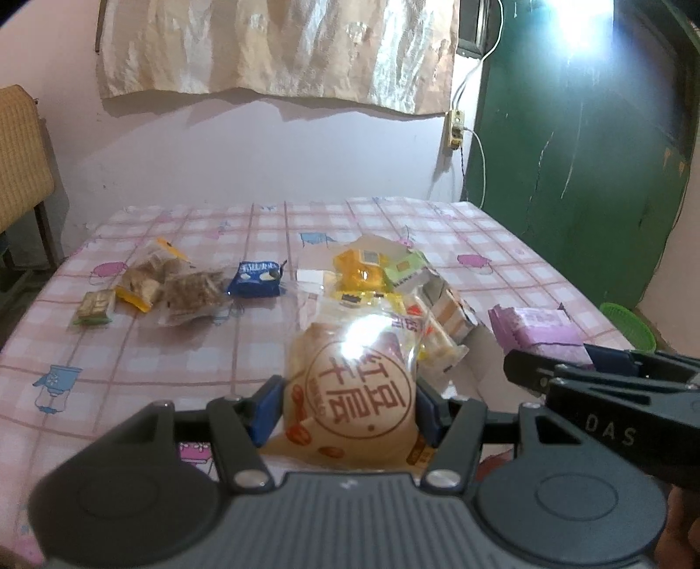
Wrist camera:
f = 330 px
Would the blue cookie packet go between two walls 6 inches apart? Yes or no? yes
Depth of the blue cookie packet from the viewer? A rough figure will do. approximately 14 inches
